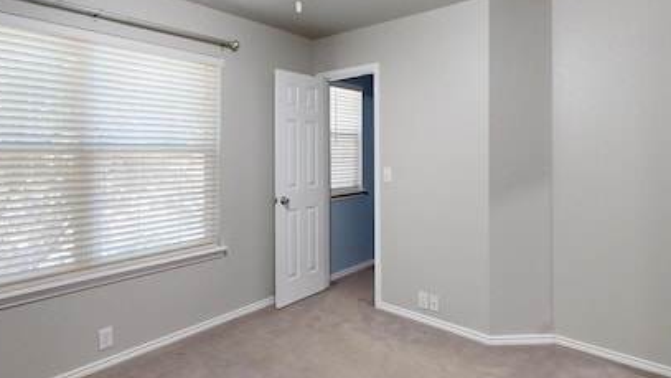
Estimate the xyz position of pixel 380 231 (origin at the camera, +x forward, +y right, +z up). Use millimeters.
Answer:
(3680, 368, -343)

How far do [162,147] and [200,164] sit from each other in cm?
33

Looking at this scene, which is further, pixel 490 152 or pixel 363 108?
pixel 363 108

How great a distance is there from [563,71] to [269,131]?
2.26m

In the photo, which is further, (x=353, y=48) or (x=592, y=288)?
(x=353, y=48)

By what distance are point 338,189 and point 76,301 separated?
2838mm

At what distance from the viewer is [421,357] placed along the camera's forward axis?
9.55 ft

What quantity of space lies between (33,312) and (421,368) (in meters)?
2.24

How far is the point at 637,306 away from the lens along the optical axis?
280 cm

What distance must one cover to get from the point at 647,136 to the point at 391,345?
209 cm

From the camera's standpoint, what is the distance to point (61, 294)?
2.46 meters

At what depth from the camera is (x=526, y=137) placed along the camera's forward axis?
9.90 ft

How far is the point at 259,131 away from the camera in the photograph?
11.7ft

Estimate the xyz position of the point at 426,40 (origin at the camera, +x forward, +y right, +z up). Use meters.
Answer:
(3.26, 0.70, 1.16)

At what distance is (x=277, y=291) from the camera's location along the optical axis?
3695 mm

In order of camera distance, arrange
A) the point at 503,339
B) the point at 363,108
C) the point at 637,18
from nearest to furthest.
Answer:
the point at 637,18, the point at 503,339, the point at 363,108

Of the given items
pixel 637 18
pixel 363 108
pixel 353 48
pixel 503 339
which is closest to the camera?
pixel 637 18

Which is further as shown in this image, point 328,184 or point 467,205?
point 328,184

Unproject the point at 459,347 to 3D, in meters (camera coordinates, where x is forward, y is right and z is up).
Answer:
(3.06, 0.83, -1.05)

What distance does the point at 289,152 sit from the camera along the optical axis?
3710 mm

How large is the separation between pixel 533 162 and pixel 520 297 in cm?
94

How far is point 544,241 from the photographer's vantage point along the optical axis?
309 cm

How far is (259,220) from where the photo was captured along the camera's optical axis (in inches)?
143
